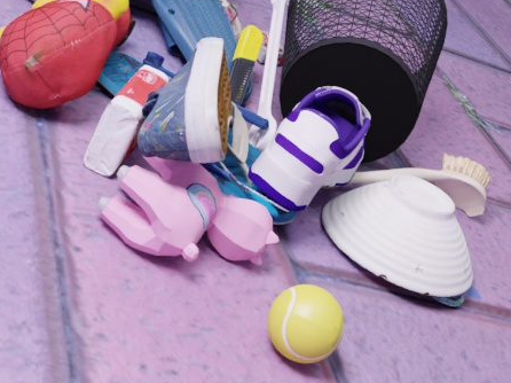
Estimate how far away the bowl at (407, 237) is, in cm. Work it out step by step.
Edges: (327, 234), (464, 234)
Physical size across the line of sight ~ 14.7 cm
Apparent size = 464 - 327 = 137 px
Focal length ~ 1050 px
Distance = focal length * physical size / apparent size = 1050 * 14.7 / 137 = 112.7 cm
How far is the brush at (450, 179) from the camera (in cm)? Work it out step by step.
Edges: (354, 175), (484, 210)
Physical size across the line of sight ~ 16.1 cm
Apparent size = sqrt((484 - 354)**2 + (210 - 175)**2) = 135 px
Distance = focal length * physical size / apparent size = 1050 * 16.1 / 135 = 125.2 cm
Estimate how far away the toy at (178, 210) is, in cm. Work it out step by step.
Edges: (100, 207), (278, 237)
Physical size across the line of sight ~ 16.4 cm
Apparent size = sqrt((278 - 100)**2 + (237 - 207)**2) = 181 px
Distance = focal length * physical size / apparent size = 1050 * 16.4 / 181 = 95.1 cm
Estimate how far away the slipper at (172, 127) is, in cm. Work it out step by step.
Edges: (87, 149), (295, 214)
Physical size across the line of sight ~ 23.4 cm
Apparent size = sqrt((295 - 87)**2 + (214 - 149)**2) = 218 px
Distance = focal length * physical size / apparent size = 1050 * 23.4 / 218 = 112.7 cm
